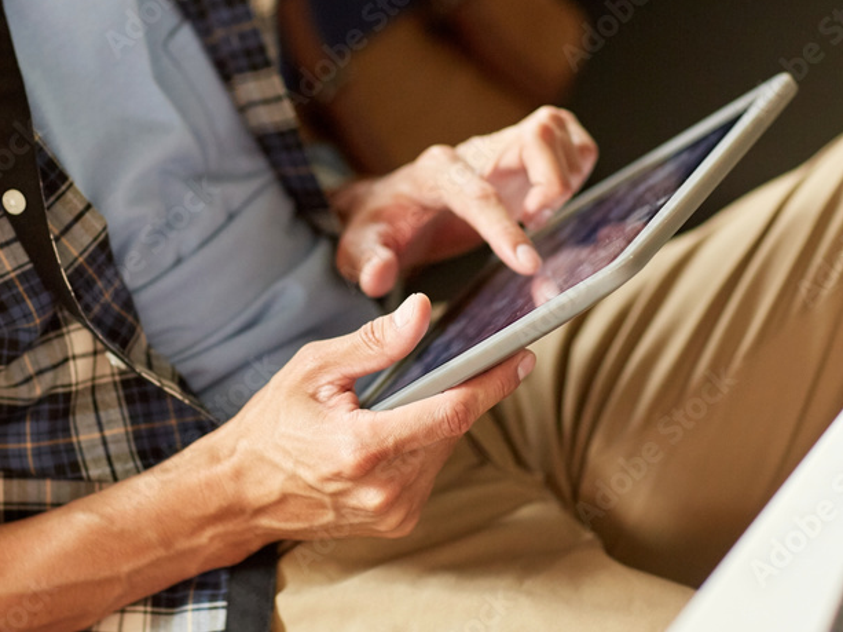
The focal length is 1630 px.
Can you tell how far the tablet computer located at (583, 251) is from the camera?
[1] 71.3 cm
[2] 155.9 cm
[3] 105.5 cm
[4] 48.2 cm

[1]

